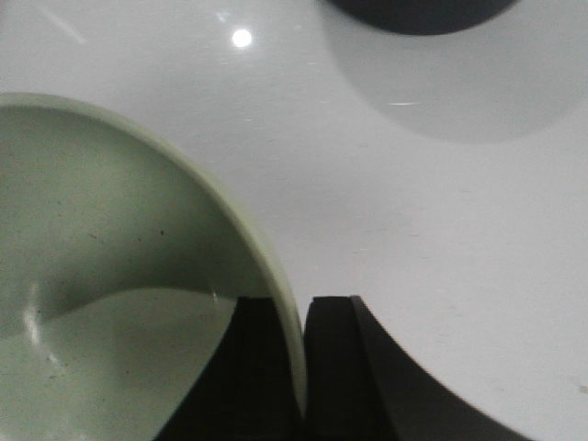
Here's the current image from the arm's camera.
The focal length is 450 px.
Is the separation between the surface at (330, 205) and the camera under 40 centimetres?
yep
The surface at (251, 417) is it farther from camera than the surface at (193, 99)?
nope
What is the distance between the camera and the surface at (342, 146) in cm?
27.5 centimetres
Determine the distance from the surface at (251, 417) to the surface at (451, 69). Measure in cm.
25.7 centimetres
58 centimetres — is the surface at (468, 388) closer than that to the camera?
yep
